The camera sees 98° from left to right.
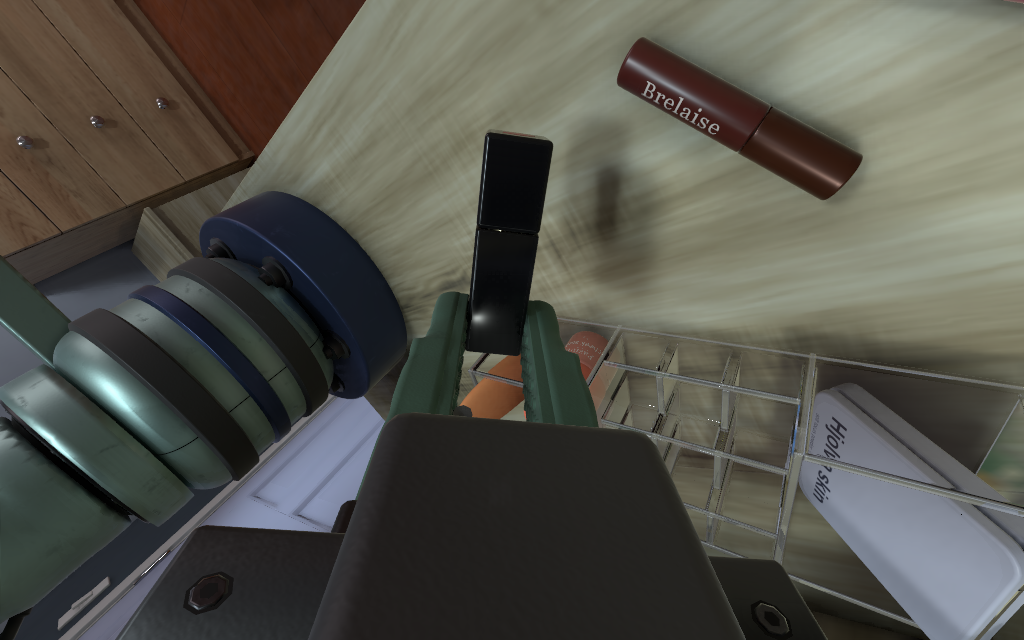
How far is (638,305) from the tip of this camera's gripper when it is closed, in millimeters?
88

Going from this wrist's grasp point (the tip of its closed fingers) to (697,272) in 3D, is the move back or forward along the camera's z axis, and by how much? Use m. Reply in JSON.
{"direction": "forward", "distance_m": 0.026}

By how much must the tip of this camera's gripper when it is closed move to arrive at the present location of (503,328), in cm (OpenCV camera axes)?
(0.4, 0.4, -1.6)

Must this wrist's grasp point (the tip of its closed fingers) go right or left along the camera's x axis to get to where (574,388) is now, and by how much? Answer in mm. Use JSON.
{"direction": "right", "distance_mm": 23}

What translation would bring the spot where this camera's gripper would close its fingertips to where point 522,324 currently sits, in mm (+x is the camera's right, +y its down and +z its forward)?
(10, 3, -16)

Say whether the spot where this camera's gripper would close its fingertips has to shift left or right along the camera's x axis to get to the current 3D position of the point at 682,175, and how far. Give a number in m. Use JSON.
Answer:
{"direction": "right", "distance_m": 0.073}

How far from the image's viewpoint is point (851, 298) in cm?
16.8

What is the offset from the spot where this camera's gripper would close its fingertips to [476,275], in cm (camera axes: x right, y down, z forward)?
(-0.5, -1.3, -2.4)

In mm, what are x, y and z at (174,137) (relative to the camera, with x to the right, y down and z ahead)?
(-1125, -608, 1481)

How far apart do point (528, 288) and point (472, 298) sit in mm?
19

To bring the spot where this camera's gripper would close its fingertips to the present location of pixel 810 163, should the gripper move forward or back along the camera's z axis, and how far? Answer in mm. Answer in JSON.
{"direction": "back", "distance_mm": 33}

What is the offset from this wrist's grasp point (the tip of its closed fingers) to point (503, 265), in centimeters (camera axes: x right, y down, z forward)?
(0.4, -1.6, -2.6)

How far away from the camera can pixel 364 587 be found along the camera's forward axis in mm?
31

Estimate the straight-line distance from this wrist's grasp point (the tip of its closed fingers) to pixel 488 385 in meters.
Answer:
0.07

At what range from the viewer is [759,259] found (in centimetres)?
17.7

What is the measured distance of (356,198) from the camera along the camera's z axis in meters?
0.29

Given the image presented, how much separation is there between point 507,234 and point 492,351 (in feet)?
0.14

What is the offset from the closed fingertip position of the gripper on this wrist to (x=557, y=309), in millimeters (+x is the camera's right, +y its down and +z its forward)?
(32, -5, 85)

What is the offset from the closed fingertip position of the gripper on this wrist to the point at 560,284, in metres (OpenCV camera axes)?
(0.033, -0.018, 0.072)

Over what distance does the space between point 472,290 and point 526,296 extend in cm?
1.8
